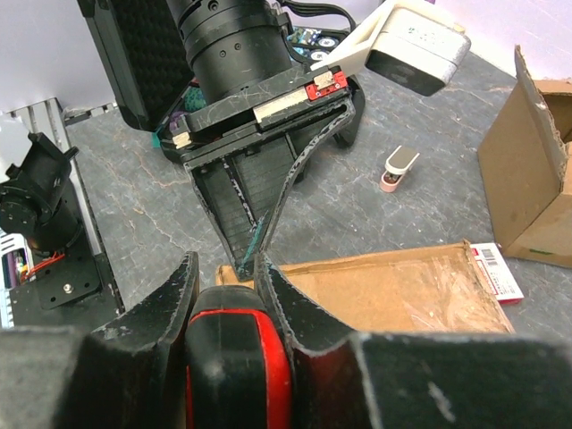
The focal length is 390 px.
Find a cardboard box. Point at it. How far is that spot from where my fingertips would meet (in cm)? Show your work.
Where the fingertips would meet: at (229, 259), depth ≈ 15.0 cm
Cardboard box: at (546, 147), depth ≈ 36.5 cm
Ahead = object depth − fingertip depth = 36.5 − 15.0 = 21.5 cm
Right of the fingertips ≈ 30.1 cm
Down from the fingertips ≈ -8.2 cm
Distance = √(ahead² + right² + down²) = √(21.5² + 30.1² + (-8.2)²) = 37.9 cm
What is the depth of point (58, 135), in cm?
62.9
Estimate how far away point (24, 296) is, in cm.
45.2
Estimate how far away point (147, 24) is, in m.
0.46
